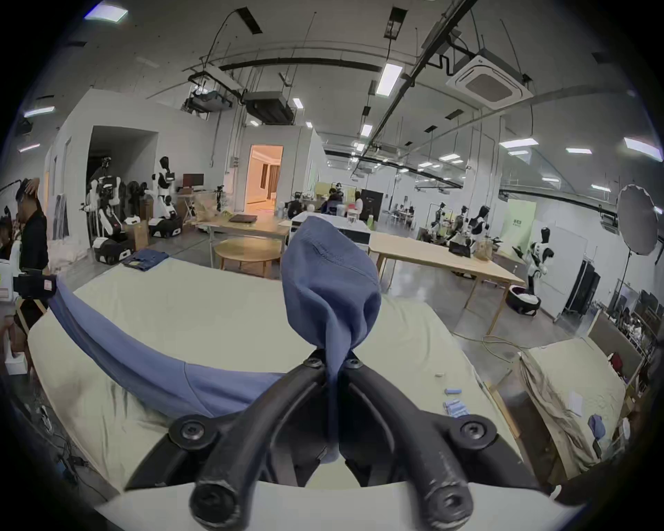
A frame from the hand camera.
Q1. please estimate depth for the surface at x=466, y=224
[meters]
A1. 4.11 m, roughly.

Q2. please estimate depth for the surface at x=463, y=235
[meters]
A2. 4.34 m, roughly.

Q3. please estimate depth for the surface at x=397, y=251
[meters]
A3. 1.44 m, roughly.

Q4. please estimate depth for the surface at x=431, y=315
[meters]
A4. 0.95 m, roughly.

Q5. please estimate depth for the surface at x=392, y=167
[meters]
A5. 7.19 m, roughly.

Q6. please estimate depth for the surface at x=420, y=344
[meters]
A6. 0.72 m, roughly.

